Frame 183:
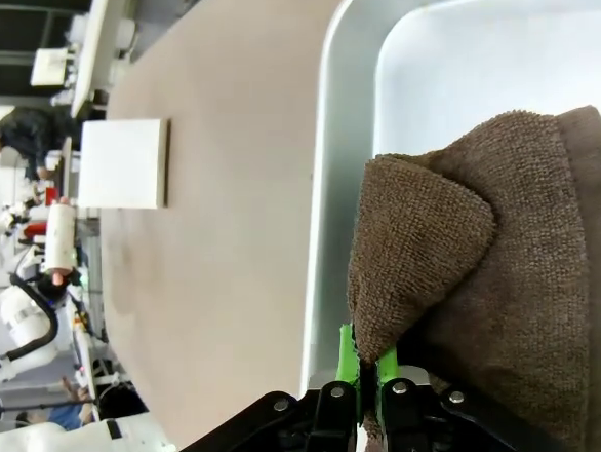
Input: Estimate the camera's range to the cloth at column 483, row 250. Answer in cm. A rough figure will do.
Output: About 11 cm
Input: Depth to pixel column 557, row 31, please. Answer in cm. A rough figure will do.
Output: About 11 cm
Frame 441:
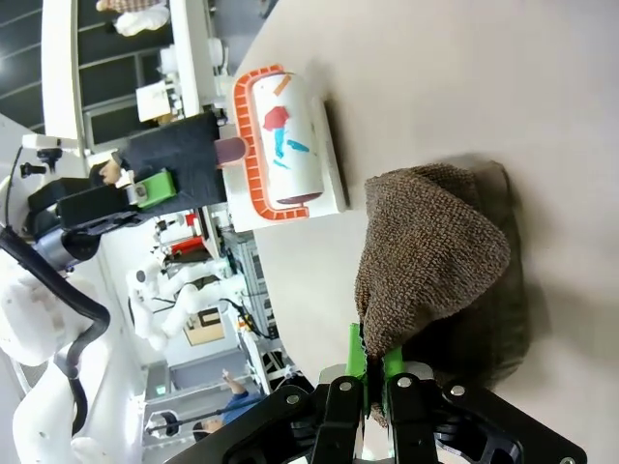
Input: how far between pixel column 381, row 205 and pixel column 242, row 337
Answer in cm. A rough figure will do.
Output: About 249 cm
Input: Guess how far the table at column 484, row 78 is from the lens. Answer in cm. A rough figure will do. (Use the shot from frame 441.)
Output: About 14 cm
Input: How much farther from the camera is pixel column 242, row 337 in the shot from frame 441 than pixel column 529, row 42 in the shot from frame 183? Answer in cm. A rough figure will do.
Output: 236 cm
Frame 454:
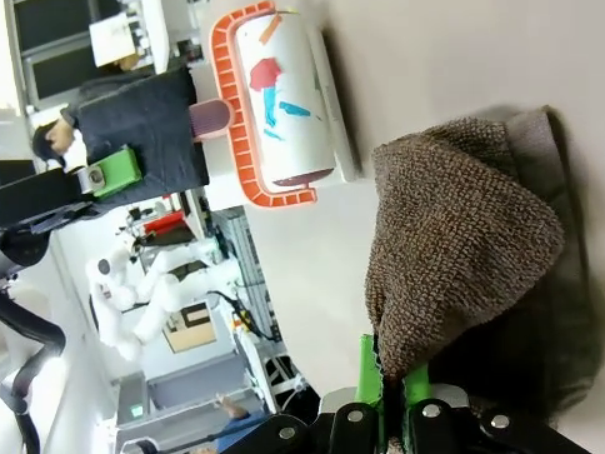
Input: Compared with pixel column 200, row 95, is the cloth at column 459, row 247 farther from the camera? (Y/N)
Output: N
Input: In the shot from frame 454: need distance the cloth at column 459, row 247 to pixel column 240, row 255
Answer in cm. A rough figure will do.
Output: About 202 cm
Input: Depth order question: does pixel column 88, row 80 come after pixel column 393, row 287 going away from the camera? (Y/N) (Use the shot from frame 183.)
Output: Y
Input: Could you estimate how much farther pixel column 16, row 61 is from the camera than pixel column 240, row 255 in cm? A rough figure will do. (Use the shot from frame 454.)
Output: About 243 cm
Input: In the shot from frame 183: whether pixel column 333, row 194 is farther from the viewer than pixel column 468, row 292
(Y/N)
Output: Y
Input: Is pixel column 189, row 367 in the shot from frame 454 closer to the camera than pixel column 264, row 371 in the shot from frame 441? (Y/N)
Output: N
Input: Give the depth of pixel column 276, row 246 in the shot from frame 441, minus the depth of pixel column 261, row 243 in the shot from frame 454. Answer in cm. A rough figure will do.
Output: -11 cm
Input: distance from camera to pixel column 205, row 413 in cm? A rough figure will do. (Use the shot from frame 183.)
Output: About 35 cm
